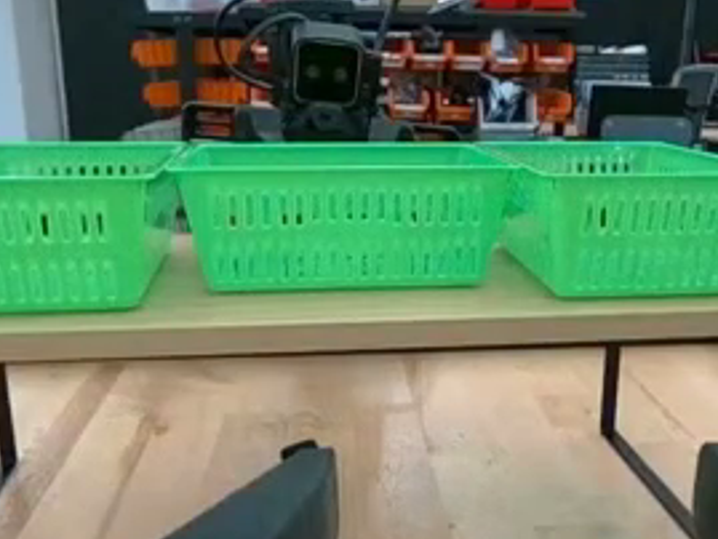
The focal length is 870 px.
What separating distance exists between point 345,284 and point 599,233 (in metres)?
0.12

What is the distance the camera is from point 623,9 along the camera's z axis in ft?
13.93

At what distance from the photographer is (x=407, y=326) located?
0.35 metres

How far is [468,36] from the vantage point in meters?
2.50

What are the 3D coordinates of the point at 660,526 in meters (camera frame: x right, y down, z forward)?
(0.165, 0.140, 0.447)

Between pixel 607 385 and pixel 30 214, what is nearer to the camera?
pixel 30 214

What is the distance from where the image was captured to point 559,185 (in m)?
0.36

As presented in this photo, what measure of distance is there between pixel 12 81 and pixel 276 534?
5029 millimetres

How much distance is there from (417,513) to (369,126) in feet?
0.86

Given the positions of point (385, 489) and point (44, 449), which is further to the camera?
point (44, 449)

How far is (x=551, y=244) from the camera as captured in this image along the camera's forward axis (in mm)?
375

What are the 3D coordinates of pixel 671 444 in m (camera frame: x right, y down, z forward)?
(0.208, 0.116, 0.549)

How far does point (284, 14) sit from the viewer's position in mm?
601

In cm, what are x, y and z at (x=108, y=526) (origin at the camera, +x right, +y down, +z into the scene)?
(-13.2, 13.7, 45.9)

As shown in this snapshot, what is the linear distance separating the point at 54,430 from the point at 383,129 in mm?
296

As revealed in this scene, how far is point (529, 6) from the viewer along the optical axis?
2507mm

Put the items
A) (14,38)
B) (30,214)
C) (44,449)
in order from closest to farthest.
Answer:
(30,214), (44,449), (14,38)

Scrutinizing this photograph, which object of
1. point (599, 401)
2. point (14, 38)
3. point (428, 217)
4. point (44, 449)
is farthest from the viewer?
point (14, 38)

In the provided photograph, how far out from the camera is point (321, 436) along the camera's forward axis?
57.2 cm

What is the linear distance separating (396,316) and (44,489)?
26.4 centimetres

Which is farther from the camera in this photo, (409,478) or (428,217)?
(409,478)

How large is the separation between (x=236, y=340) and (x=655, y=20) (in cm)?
434.7

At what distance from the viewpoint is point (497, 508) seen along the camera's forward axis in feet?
1.54
